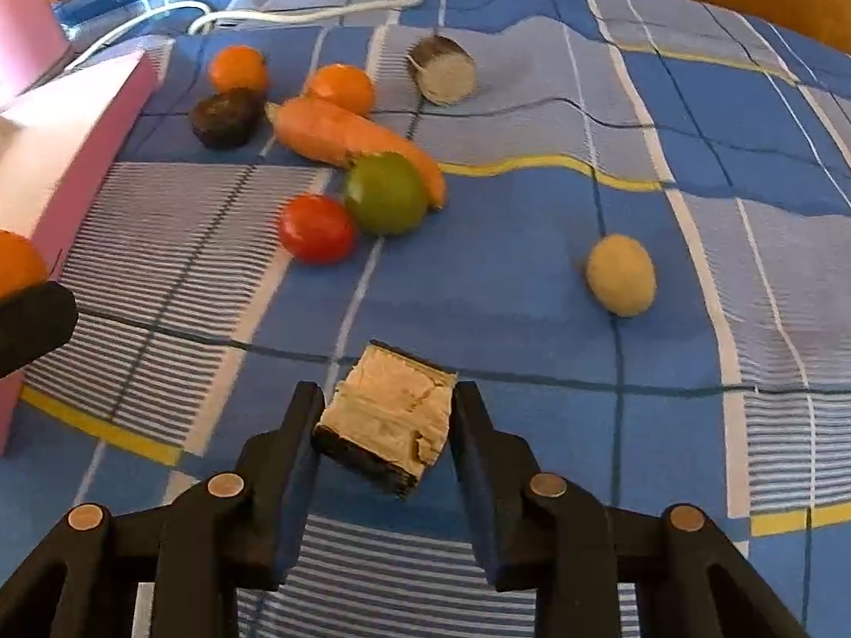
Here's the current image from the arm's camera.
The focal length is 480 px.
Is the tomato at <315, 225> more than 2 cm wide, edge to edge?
Yes.
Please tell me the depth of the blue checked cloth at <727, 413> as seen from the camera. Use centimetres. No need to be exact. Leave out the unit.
12
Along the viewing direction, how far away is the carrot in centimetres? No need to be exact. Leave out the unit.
21
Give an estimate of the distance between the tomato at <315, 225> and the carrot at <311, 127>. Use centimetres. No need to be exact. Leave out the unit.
6
